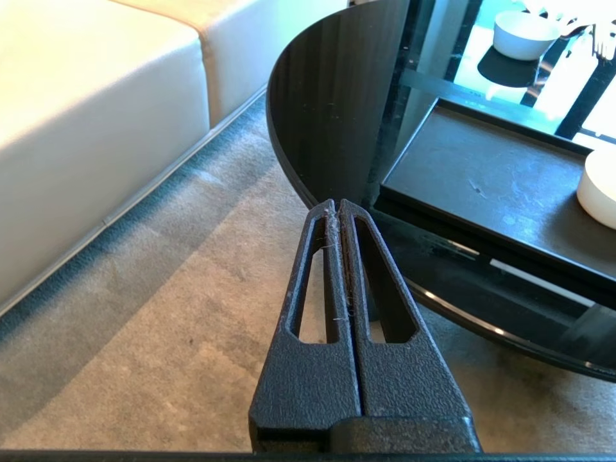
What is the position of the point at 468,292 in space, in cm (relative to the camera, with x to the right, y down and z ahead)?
(17.1, 6.6, 44.8)

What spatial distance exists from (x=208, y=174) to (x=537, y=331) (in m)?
0.983

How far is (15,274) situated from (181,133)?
1.533ft

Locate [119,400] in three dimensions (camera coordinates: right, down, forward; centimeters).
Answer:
(-35.3, 31.7, 77.0)

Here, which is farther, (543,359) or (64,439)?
(64,439)

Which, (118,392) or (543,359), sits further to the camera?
(118,392)

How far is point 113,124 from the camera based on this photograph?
0.785 metres

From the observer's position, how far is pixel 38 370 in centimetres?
79.6

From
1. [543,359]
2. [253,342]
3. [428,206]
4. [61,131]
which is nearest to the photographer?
[543,359]

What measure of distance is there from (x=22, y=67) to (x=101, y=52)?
13.3 cm

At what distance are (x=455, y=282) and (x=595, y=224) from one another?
0.215m

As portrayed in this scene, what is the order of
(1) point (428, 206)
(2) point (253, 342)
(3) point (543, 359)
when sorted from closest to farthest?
1. (3) point (543, 359)
2. (1) point (428, 206)
3. (2) point (253, 342)

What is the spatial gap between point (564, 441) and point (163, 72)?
1.047 meters

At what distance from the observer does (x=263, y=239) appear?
105.9 cm

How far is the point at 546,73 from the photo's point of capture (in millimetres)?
797

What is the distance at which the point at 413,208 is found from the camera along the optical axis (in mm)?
522

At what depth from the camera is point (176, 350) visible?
2.765ft

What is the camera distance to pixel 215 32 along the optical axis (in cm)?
95.0

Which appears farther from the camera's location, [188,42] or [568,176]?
[188,42]

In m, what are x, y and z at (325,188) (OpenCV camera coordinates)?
(0.022, -0.052, 0.537)

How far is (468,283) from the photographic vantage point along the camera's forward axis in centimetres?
45.6

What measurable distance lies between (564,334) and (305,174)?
34.3cm

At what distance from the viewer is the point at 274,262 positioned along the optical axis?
1.012 metres
